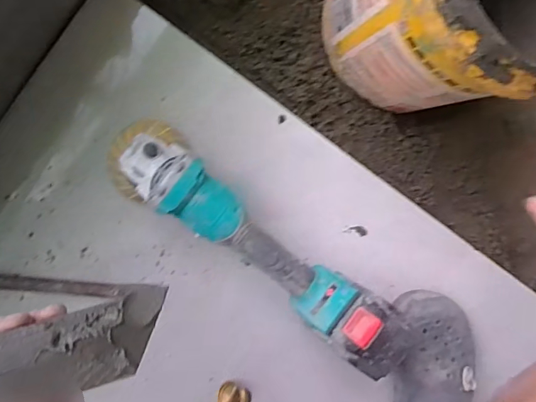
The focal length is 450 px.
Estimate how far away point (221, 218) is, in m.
0.46
